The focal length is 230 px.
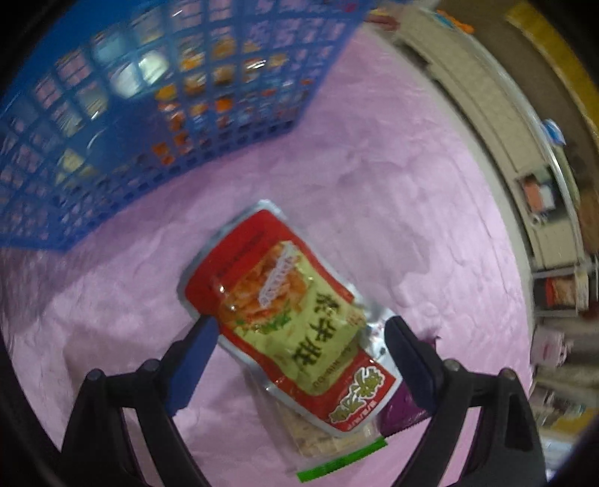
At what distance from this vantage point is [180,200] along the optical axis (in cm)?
12.0

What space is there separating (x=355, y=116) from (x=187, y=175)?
0.133 m

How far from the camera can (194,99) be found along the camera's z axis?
7.2cm

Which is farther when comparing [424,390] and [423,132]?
[423,132]

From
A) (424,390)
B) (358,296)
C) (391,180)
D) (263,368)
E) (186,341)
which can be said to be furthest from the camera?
(391,180)

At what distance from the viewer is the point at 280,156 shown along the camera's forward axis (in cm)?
13.7

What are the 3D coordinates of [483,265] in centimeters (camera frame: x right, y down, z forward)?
(17.4, 0.9, 16.6)

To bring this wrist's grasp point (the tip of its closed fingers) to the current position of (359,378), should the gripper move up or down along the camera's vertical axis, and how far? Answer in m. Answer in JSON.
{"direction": "down", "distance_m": 0.029}

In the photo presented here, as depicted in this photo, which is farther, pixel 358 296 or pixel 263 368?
pixel 358 296

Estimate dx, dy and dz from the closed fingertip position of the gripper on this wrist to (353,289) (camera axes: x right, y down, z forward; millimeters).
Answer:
(30, -17, 1)

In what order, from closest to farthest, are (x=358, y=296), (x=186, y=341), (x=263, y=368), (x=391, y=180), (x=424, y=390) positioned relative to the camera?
1. (x=424, y=390)
2. (x=186, y=341)
3. (x=263, y=368)
4. (x=358, y=296)
5. (x=391, y=180)

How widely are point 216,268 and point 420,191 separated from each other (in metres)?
0.156

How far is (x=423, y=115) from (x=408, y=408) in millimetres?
261

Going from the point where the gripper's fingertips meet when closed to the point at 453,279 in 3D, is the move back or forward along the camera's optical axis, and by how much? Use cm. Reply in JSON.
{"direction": "forward", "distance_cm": 2.6}

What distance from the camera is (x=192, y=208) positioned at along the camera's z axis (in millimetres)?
121

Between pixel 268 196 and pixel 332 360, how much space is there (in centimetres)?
9.8

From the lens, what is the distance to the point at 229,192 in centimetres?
12.7

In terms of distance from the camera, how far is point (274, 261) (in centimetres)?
11.3

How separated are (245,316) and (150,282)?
0.061m

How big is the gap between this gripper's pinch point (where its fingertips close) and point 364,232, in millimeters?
66

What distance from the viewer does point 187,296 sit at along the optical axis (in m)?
0.111

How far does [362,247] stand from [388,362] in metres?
0.072

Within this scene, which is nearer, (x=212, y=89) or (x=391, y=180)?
(x=212, y=89)

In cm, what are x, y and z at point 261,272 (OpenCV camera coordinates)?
(-1.9, 0.8, 11.1)

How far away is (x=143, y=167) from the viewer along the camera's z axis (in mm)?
93

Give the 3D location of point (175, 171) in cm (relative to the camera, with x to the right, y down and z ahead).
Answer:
(-7.4, -4.9, 11.5)

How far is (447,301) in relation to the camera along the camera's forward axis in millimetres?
151
